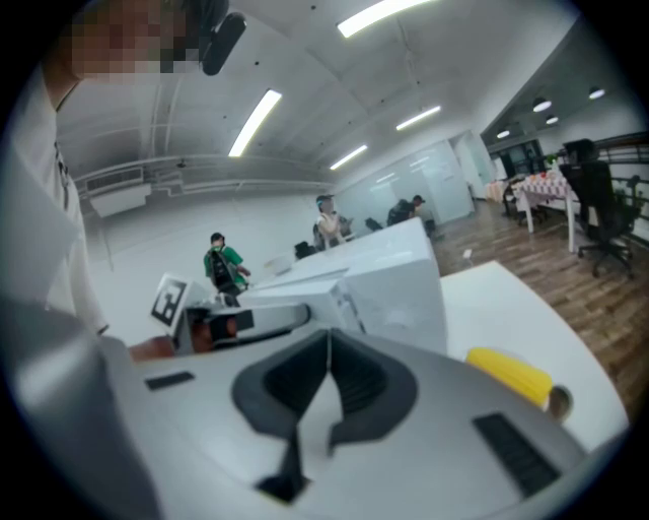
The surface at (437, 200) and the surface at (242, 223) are 542 cm apart.
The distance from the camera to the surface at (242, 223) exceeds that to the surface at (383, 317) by 298 cm.
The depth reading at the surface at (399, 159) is 421 cm.
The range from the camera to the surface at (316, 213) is 519 cm.
